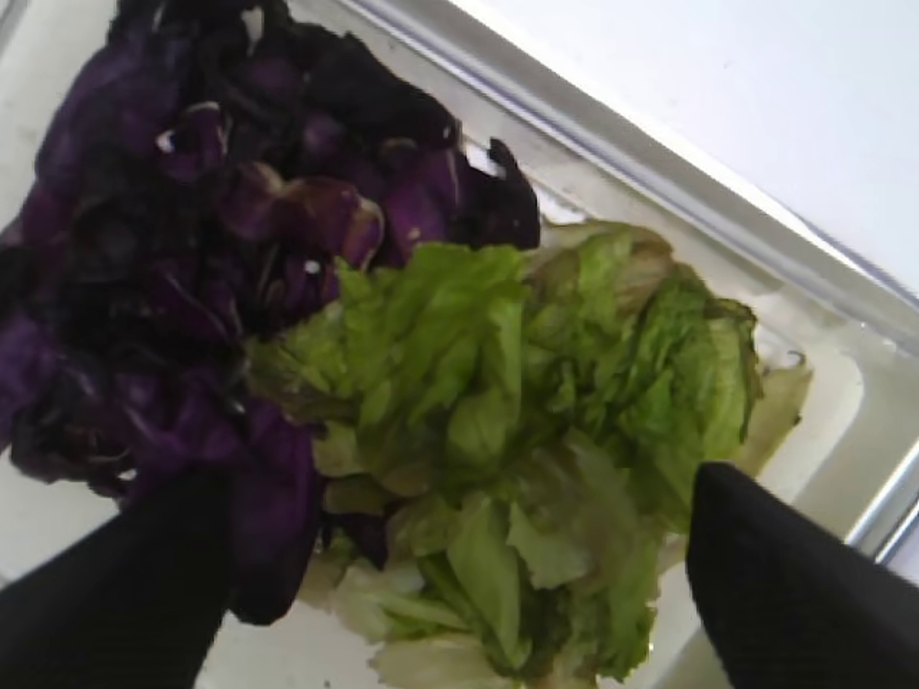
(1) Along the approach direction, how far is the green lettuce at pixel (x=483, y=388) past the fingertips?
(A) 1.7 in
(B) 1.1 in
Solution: B
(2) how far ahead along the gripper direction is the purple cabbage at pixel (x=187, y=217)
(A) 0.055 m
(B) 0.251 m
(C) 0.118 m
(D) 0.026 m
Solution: A
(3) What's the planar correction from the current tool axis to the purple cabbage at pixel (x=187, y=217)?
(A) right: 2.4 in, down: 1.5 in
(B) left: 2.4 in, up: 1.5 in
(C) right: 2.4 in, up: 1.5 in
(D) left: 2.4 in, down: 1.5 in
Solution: B
